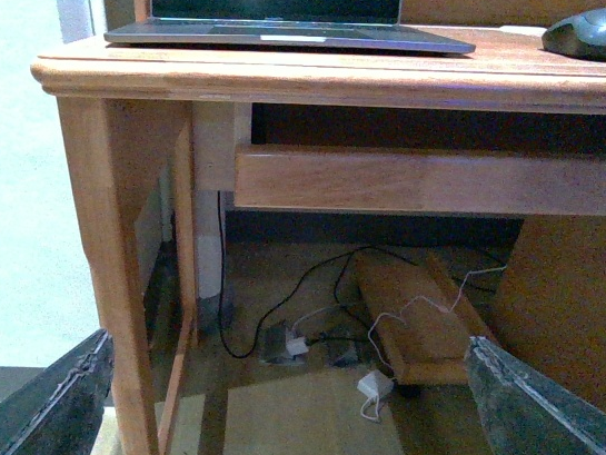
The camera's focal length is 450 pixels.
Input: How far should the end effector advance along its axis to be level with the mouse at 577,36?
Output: Approximately 13.4 inches.
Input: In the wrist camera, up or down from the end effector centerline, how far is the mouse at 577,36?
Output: 1.7 inches up.
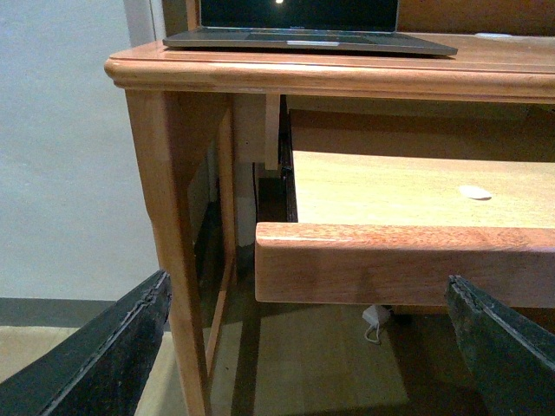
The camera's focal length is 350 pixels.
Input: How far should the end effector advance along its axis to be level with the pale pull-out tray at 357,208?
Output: Approximately 5.5 inches.
